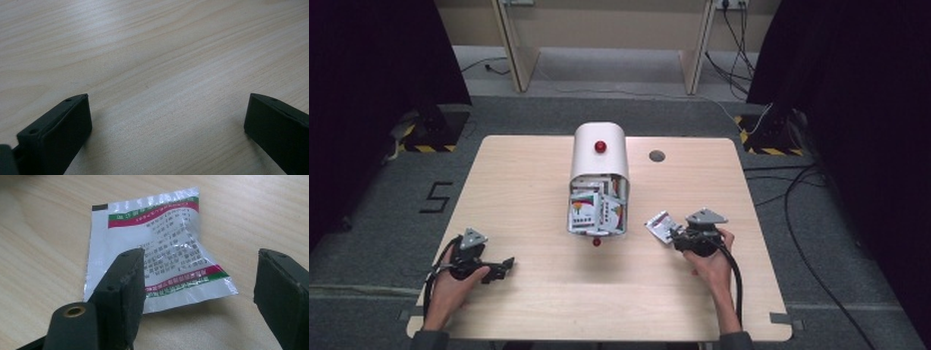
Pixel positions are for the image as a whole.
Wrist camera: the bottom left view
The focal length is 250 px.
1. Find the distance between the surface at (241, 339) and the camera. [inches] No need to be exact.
5 inches
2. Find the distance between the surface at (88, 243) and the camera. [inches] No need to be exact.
6 inches
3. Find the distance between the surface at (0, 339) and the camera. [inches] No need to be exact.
5 inches
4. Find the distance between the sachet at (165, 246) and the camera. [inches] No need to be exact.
5 inches
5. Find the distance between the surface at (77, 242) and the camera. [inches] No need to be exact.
6 inches
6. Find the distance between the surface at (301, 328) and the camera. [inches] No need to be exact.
3 inches
